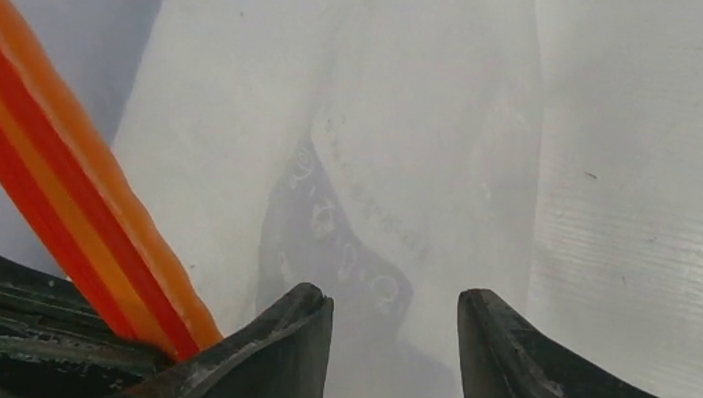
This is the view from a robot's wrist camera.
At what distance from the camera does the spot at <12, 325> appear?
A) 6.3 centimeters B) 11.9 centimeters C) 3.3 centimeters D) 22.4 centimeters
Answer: B
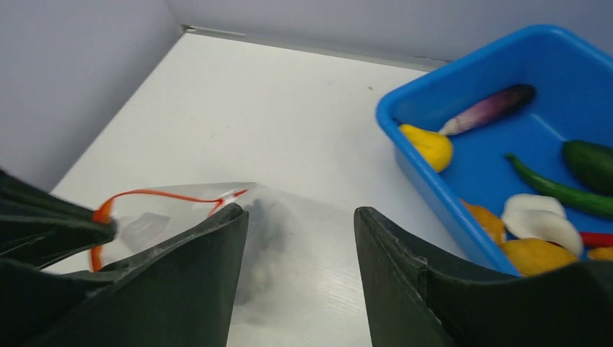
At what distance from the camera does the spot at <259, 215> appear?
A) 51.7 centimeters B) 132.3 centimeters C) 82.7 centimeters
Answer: A
